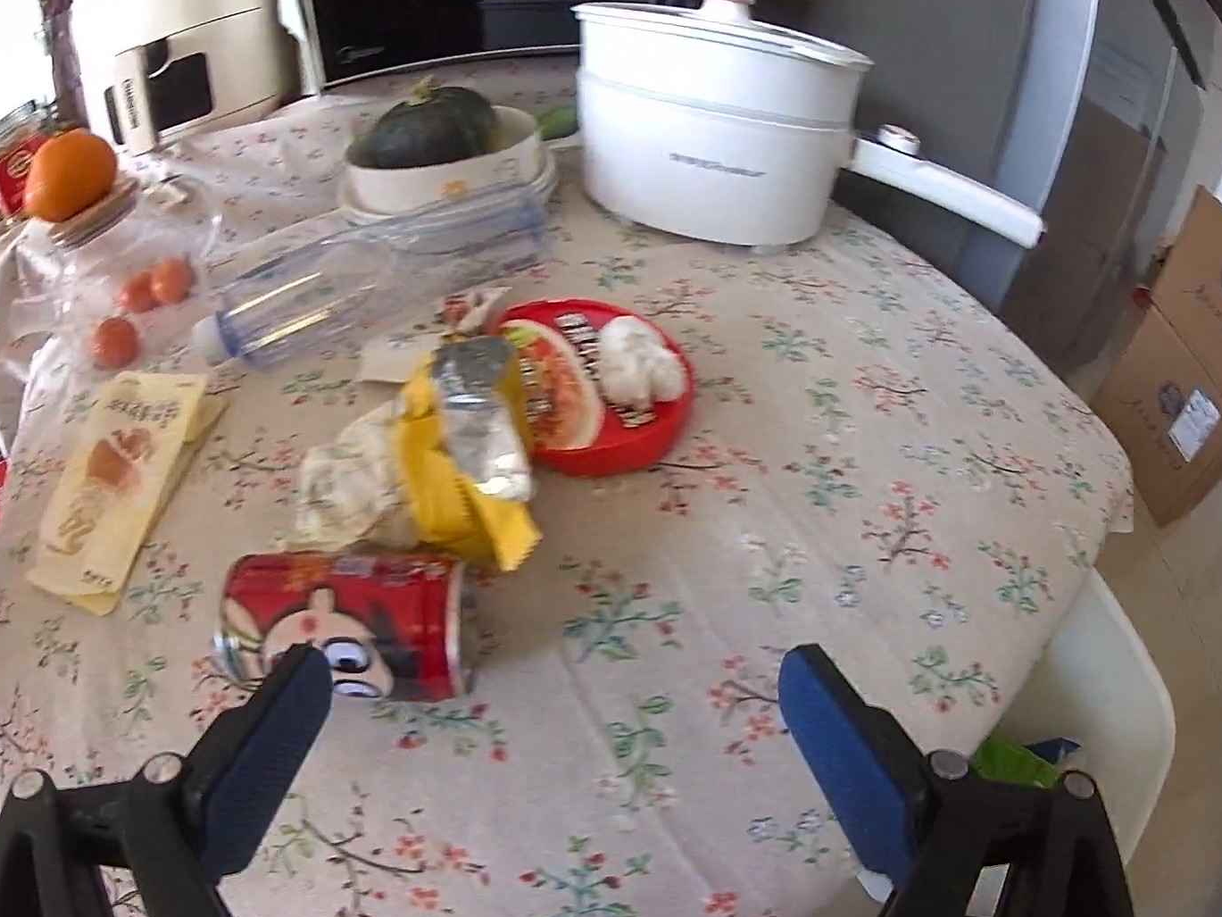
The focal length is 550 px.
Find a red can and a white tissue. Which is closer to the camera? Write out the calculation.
Red can: at (363, 624), depth ≈ 15.9 cm
White tissue: at (631, 383), depth ≈ 24.0 cm
Comparison: 15.9 < 24.0
Answer: red can
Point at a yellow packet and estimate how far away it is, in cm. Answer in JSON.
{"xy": [122, 472], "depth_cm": 24.6}
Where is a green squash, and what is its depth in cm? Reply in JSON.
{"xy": [435, 142], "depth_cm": 31.7}
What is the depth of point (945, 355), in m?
0.31
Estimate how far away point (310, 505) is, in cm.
20.2
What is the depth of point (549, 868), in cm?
15.6
